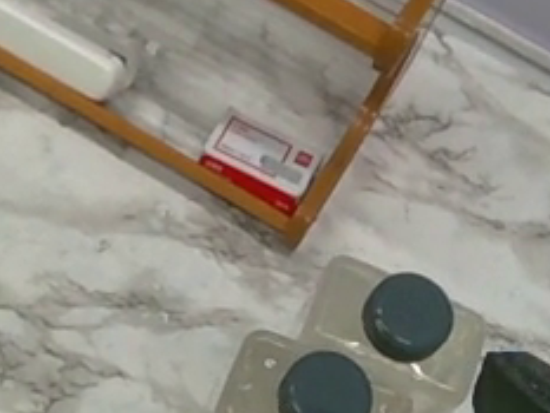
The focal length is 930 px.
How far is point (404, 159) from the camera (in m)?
0.628
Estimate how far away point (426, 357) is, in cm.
37.9
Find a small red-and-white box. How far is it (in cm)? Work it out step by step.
Position in the image: (249, 154)
Edge pixels: (209, 137), (306, 186)
Size in pixels = √((306 − 209)² + (186 − 137)²) = 109 px
True size ≈ 6.8 cm
Depth = focal length × true size / size in pixels = 930 × 6.8 / 109 = 58.0 cm
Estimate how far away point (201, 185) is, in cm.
58.5
